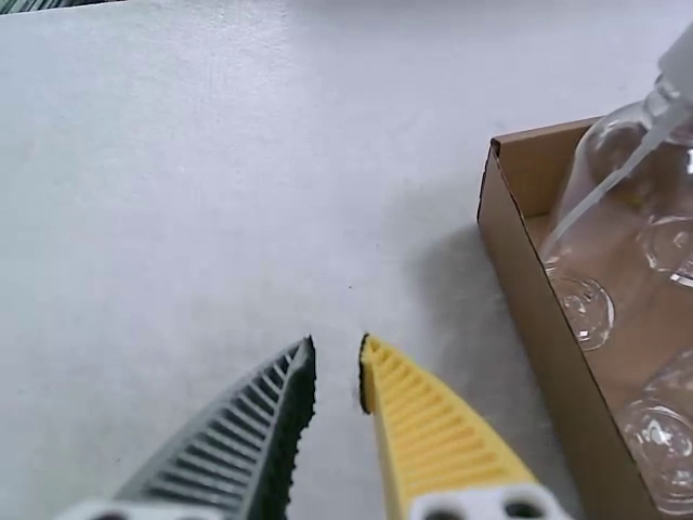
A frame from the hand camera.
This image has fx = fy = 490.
<question>How far from the camera would you say the table at (x=162, y=163) is? Tell me briefly.</question>
<answer>The depth is 10.4 in.</answer>
<question>Camera distance of the spot at (x=10, y=314)? Tell me briefly.</question>
<answer>Roughly 8.7 in.</answer>
<question>What's the distance to the spot at (x=312, y=442) from the camera position? Tell me briefly.</question>
<answer>About 7.1 in.</answer>
